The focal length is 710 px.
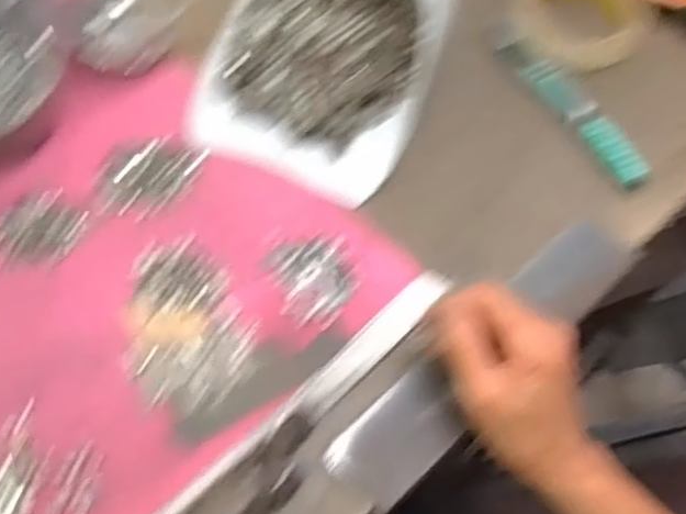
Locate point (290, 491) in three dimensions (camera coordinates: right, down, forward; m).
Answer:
(-0.030, 0.131, 0.394)

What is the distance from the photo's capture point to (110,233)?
1.527ft

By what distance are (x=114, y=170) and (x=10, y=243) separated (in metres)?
0.084

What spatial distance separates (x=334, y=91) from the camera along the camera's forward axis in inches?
19.84

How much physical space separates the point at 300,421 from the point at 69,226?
20.4cm

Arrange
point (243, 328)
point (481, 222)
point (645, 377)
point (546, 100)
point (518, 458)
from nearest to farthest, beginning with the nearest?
point (518, 458) < point (243, 328) < point (481, 222) < point (546, 100) < point (645, 377)

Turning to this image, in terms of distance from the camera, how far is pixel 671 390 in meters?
1.109

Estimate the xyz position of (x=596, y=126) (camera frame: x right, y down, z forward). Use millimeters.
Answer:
(185, -95, 533)

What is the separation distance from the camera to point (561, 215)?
0.501 metres

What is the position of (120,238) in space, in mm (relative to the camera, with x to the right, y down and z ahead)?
(-148, -12, 464)

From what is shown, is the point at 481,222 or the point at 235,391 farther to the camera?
the point at 481,222

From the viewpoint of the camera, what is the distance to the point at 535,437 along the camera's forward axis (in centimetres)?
39.0

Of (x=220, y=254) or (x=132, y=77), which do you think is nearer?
(x=220, y=254)

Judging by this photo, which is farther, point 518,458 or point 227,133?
point 227,133

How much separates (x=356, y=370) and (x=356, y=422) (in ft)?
0.100

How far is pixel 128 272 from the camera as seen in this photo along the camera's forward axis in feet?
1.478

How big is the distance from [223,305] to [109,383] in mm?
83

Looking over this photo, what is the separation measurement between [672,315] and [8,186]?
2.860 ft

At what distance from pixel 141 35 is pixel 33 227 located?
0.548 feet

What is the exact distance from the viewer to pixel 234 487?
1.257 feet

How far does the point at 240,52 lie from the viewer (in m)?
0.517

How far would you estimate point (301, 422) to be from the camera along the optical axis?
408 mm

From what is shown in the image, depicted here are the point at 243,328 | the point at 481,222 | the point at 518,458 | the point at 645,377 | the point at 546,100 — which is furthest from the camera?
the point at 645,377
